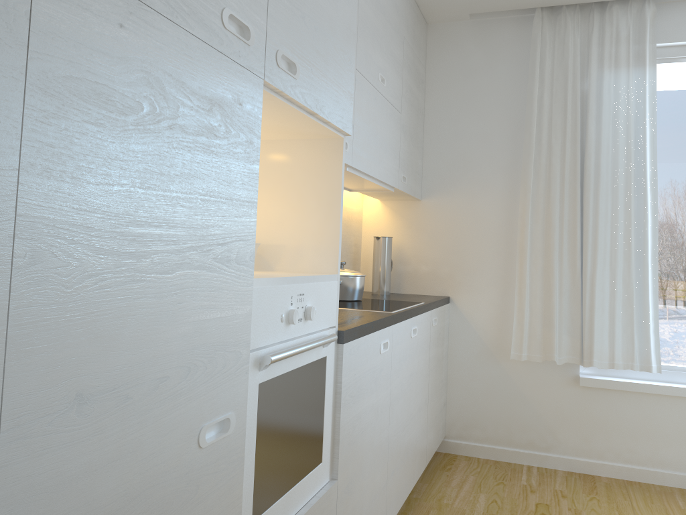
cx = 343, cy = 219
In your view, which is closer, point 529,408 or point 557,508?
point 557,508

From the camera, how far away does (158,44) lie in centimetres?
94

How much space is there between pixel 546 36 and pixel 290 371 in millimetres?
2877

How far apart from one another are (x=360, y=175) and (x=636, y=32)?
200 cm

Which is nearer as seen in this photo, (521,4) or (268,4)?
(268,4)

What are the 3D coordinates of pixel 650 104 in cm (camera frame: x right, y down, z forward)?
(175, -65, 337)

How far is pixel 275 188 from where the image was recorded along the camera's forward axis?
6.23ft

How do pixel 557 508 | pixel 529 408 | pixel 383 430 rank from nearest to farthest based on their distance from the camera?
pixel 383 430 → pixel 557 508 → pixel 529 408

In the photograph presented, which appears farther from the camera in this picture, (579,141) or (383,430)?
(579,141)

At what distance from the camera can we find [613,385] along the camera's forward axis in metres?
3.31

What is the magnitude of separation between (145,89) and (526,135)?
3.00m

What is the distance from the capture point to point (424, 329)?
9.74ft

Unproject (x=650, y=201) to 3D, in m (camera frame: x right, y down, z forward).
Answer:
(1.72, -0.10, 3.32)

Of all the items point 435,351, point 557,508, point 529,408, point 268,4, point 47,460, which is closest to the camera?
point 47,460

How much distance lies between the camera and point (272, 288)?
1.39 m

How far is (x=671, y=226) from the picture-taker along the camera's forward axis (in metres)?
3.40

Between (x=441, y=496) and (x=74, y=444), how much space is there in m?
2.57

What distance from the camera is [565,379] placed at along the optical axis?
3.44 meters

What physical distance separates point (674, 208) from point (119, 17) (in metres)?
3.39

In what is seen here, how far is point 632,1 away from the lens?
3.41 metres

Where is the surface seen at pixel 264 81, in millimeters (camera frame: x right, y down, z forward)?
(-170, -302, 1293)

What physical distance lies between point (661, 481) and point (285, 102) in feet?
10.2

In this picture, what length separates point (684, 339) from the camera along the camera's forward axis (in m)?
3.33
